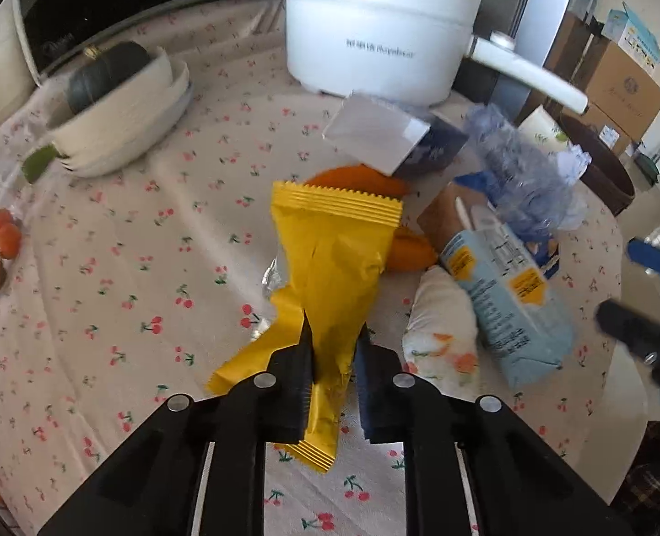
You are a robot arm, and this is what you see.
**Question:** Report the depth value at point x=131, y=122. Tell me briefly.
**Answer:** Maybe 0.174 meters.

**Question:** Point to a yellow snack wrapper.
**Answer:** x=332, y=252

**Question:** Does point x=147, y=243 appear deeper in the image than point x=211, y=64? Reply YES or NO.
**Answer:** NO

